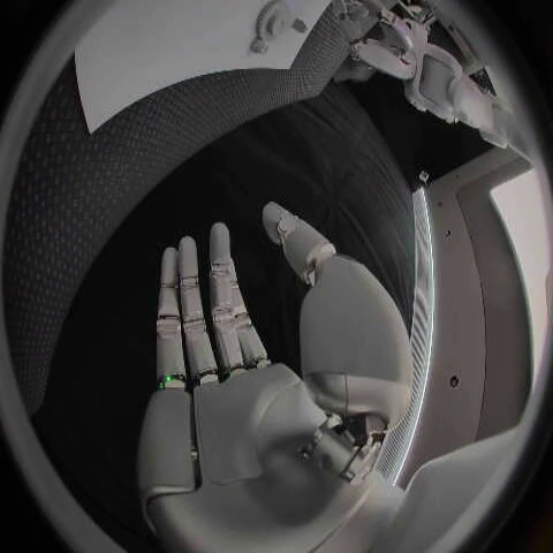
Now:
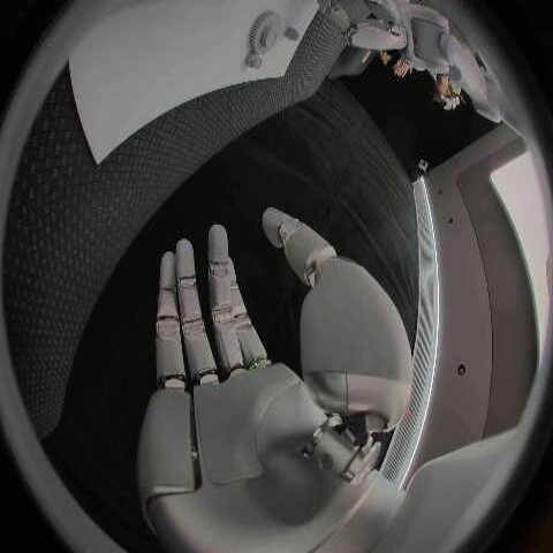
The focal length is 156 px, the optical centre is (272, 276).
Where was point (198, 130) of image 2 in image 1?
[198, 112]
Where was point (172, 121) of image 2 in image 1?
[170, 98]
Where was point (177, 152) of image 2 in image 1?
[175, 132]
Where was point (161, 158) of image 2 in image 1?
[157, 135]
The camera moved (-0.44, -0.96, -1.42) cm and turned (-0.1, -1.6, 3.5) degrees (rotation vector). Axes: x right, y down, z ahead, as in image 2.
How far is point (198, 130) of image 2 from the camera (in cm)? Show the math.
In image 1: (198, 112)
Lens distortion: too large to triangulate
Depth by eye: about 18.5 cm
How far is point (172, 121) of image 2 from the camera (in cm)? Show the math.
In image 1: (170, 98)
Lens distortion: too large to triangulate
Depth by eye: about 13.0 cm
